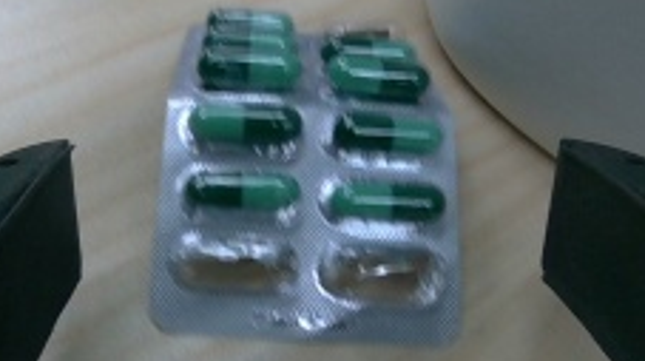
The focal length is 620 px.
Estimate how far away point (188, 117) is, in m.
0.117
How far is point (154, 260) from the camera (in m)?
0.113
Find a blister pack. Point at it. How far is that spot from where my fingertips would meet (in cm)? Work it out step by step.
Where the fingertips would meet: pixel (317, 169), depth ≈ 11.4 cm
Blister pack: pixel (308, 254), depth ≈ 11.4 cm
Ahead = object depth - fingertip depth = 11.4 - 11.4 = 0.0 cm
Right of the fingertips ≈ -0.2 cm
Down from the fingertips ≈ 1.6 cm
Straight-line distance = √(ahead² + right² + down²) = √(0.0² + (-0.2)² + 1.6²) = 1.6 cm
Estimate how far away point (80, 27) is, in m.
0.156
